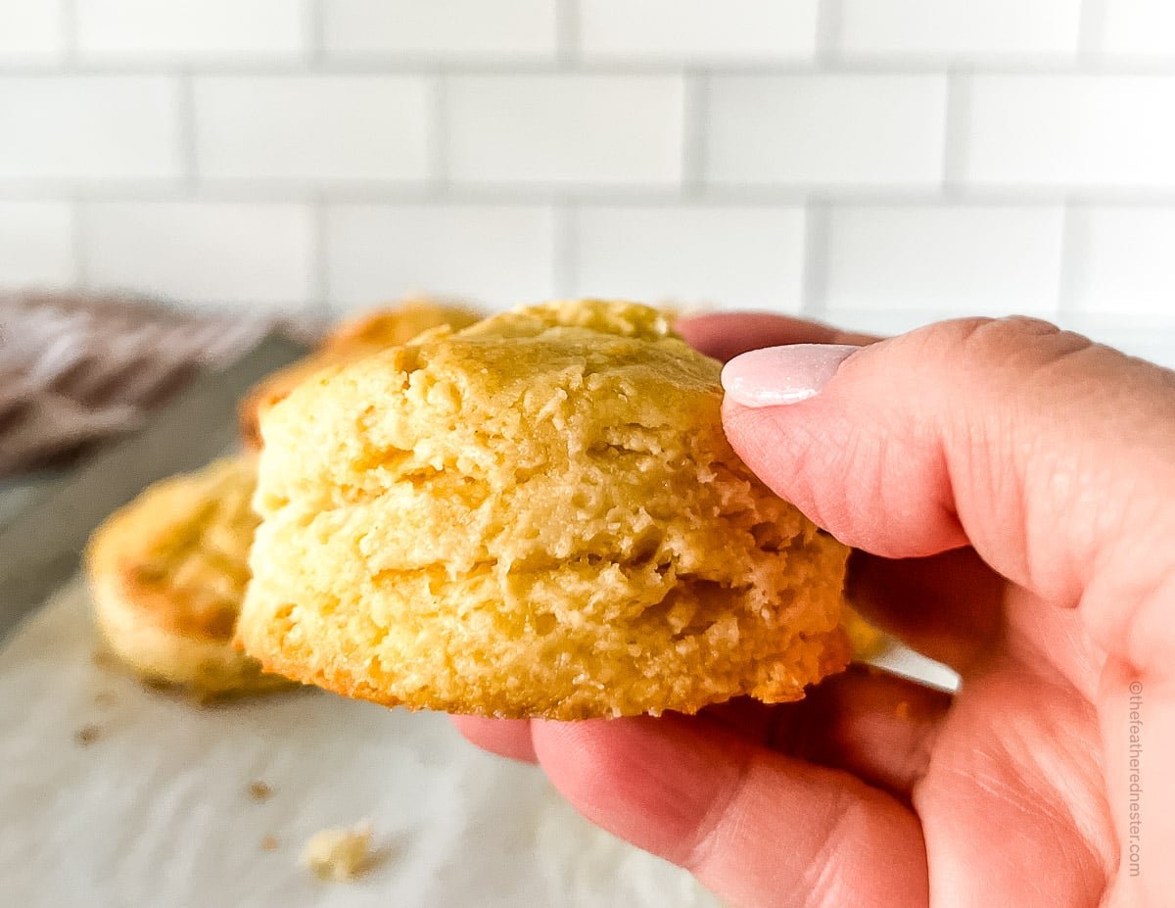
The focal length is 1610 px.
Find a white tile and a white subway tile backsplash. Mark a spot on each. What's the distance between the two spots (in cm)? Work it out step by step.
White tile: at (945, 260), depth ≈ 101.8 cm
White subway tile backsplash: at (824, 130), depth ≈ 98.9 cm
Offset across the image ≈ 11.0 cm
Depth offset = 101.8 - 98.9 = 2.9 cm
Distance = √(offset across the image² + depth offset²) = √(11.0² + 2.9²) = 11.4 cm
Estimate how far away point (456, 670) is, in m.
0.527
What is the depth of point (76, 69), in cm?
102.3
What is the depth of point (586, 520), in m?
0.530
